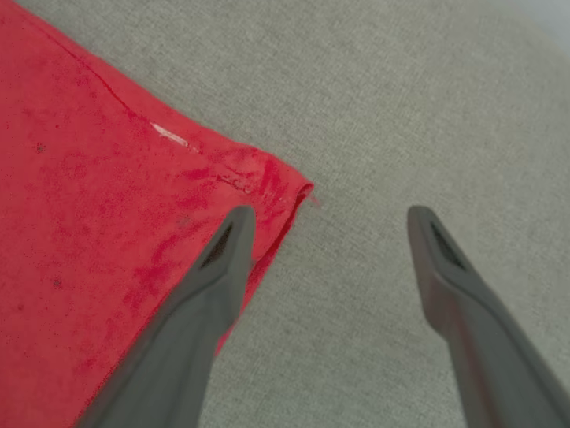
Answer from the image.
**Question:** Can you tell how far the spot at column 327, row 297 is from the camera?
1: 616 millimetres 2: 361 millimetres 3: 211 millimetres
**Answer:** 3

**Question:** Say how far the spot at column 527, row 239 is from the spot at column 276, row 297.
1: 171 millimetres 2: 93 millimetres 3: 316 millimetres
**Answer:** 1

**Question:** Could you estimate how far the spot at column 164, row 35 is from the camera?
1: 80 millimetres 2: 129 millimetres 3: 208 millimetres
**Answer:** 3

